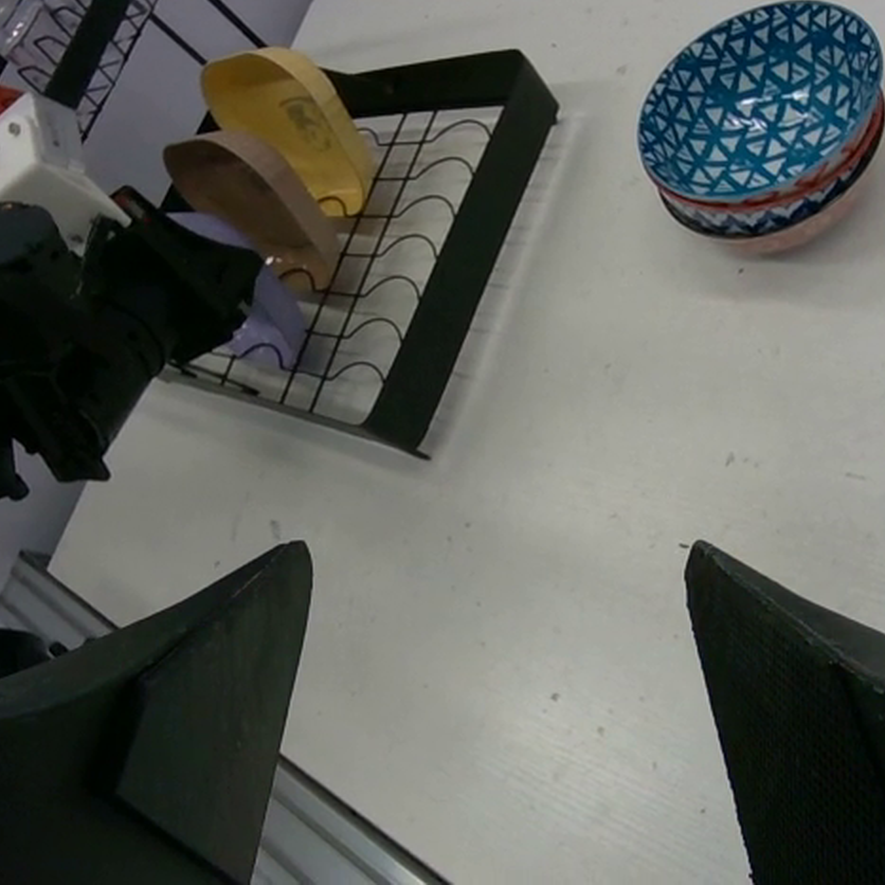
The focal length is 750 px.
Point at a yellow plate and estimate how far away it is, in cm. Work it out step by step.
Location: (268, 93)
Edge pixels: (223, 59), (370, 179)
Apparent size = √((370 − 223)² + (179 − 59)²) = 190 px
Real size ≈ 14.6 cm
Distance from the camera = focal length × real size ÷ apparent size = 750 × 14.6 ÷ 190 = 57.6 cm
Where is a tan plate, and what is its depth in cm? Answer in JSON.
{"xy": [230, 175], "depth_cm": 54.7}
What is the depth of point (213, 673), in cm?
10.0
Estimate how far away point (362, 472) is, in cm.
54.4
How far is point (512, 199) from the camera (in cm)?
52.0
